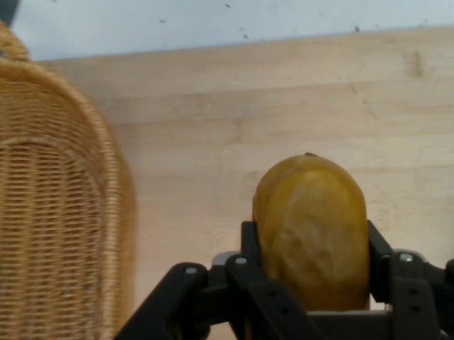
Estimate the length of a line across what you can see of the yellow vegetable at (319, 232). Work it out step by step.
Real size ≈ 3.9 cm
Edge pixels: (257, 235), (367, 230)
Size in pixels = √((367 - 257)² + (235 - 230)²) = 110 px
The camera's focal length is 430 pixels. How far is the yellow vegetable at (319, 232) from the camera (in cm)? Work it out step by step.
Depth = focal length × real size / size in pixels = 430 × 3.9 / 110 = 15.2 cm
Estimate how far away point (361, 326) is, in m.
0.107
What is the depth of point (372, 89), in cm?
34.6
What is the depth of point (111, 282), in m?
0.274
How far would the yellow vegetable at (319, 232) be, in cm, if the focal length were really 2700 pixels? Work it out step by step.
Depth = focal length × real size / size in pixels = 2700 × 3.9 / 110 = 95.7 cm
